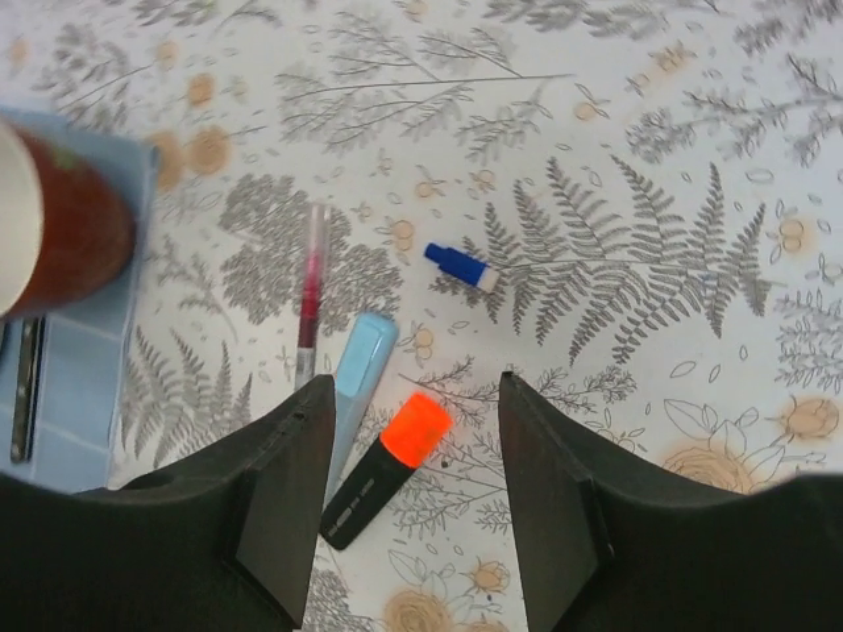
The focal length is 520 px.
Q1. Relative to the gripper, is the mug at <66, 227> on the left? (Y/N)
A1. Y

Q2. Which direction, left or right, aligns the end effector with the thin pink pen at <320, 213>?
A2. left

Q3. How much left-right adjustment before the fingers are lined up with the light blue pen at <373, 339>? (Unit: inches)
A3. left 1.0

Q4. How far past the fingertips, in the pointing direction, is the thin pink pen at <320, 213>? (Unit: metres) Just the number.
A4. 0.155

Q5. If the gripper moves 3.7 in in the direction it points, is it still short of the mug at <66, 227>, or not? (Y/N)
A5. Y

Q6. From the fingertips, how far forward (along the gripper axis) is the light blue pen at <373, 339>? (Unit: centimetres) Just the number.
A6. 8.8

